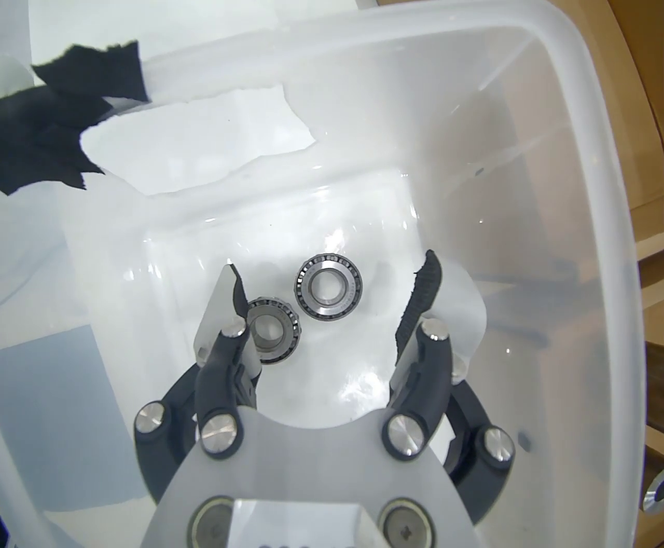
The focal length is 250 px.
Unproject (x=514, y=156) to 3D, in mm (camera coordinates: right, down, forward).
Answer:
(66, -37, 82)

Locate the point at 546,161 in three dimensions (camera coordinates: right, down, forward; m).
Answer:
(0.068, -0.031, 0.071)

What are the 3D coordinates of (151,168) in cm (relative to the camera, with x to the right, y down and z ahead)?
(-6.6, -3.6, 9.1)

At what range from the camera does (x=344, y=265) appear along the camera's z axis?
0.14 m

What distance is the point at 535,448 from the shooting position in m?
0.10

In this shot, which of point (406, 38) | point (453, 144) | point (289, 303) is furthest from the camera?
point (289, 303)

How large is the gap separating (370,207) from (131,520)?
272 mm

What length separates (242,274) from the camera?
0.15 m

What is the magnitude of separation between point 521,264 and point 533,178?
3.2 centimetres

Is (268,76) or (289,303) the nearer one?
(268,76)

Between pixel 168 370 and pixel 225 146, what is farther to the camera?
pixel 168 370

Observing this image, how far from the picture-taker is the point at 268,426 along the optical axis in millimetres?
59

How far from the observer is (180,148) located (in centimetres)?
8.4

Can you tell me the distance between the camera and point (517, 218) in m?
0.09

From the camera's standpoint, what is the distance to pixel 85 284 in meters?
0.15

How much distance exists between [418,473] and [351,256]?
0.373 ft

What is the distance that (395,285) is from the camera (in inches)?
6.08

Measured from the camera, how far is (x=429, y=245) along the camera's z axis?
151 mm

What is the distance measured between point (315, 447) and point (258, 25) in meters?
0.22

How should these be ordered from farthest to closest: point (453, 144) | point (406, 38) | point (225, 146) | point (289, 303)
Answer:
1. point (289, 303)
2. point (453, 144)
3. point (225, 146)
4. point (406, 38)

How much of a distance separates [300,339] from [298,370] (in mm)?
20

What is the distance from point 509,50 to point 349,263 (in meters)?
0.10
